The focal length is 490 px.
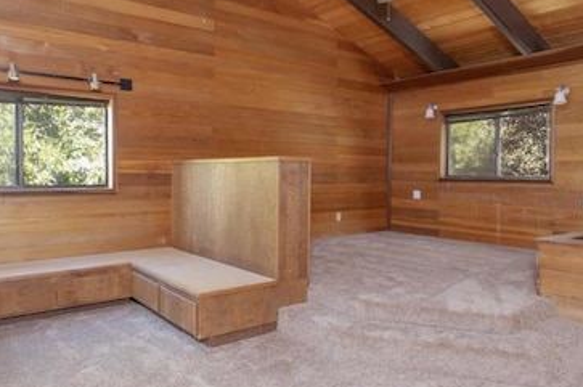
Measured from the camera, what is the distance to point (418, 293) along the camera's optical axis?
3.74 metres

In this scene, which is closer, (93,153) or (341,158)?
(93,153)

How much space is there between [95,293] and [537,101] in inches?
199

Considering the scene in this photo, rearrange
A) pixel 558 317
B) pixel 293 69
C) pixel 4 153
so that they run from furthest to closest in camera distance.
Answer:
1. pixel 293 69
2. pixel 4 153
3. pixel 558 317

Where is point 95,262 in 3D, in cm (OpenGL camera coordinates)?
(-175, -62, -461)

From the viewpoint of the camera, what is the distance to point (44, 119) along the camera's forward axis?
4.84 meters

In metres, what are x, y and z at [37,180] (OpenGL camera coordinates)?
(-2.35, 0.12, -4.81)

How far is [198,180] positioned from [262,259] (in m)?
1.33

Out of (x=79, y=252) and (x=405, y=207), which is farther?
(x=405, y=207)

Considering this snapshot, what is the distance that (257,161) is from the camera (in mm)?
3869

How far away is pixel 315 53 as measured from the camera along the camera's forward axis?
6.50 meters

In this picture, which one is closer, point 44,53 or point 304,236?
point 304,236

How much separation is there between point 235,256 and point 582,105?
3.99 metres

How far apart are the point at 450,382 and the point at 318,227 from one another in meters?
3.84

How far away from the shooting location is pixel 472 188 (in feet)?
20.2

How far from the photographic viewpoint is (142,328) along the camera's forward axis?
401 cm

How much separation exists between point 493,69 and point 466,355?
3969 mm

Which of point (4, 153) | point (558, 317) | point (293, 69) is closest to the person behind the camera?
point (558, 317)

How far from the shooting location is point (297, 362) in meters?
3.27

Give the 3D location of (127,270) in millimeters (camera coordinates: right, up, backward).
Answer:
(-1473, -699, -4623)

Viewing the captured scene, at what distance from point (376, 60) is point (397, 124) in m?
0.98

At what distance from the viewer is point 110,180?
16.8ft

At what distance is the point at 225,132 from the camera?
19.0ft
